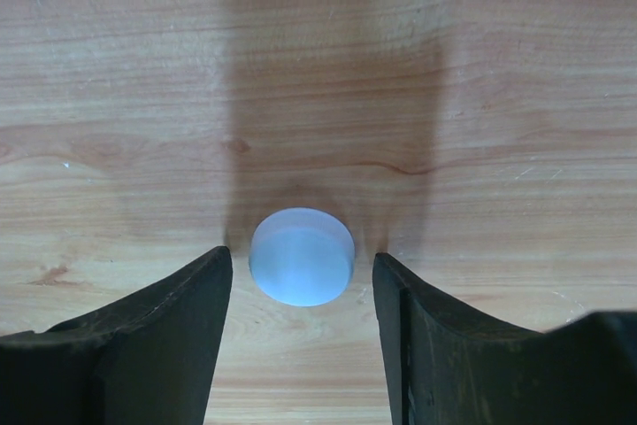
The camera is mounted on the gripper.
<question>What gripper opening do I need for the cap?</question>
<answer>Looks like 3.8 cm.</answer>
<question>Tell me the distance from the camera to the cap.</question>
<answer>It's 13.4 cm away.</answer>
